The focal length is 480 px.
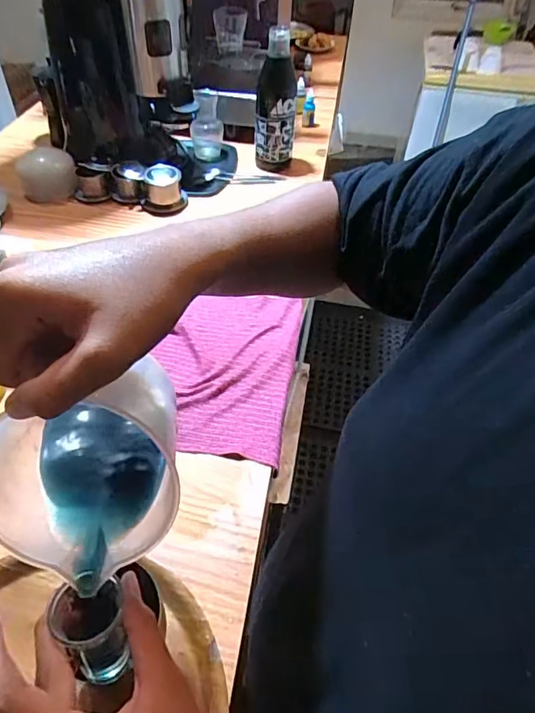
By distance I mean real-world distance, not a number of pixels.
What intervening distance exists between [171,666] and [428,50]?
97.39 inches

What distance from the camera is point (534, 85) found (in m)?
2.025

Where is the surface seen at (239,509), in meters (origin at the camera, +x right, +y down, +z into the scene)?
(-0.031, 0.166, 0.524)

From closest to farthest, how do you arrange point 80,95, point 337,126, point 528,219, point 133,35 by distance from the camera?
point 528,219, point 133,35, point 80,95, point 337,126

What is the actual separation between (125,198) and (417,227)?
0.765m

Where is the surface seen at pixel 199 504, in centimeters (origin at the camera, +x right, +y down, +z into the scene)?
(-7.5, 16.2, 52.5)

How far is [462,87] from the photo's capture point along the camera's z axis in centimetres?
186.5

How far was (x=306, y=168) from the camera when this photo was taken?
1.056 metres

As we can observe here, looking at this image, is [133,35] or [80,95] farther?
[80,95]

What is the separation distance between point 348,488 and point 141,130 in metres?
0.981

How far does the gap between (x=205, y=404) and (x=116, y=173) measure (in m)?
0.551

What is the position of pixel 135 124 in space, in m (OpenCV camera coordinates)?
(-0.288, -0.503, 1.011)

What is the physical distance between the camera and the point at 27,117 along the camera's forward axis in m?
1.177

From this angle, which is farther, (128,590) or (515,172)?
(128,590)

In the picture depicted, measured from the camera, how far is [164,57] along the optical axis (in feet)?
2.756

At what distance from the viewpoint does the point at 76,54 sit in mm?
966

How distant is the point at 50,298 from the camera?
0.221 meters

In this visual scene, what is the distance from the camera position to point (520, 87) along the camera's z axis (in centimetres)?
198.9

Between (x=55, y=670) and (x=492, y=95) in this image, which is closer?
(x=55, y=670)

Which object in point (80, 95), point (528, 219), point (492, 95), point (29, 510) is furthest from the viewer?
point (492, 95)

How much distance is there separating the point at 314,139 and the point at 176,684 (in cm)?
115.6

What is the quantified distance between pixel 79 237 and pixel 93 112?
1.346ft

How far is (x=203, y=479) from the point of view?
0.543 metres
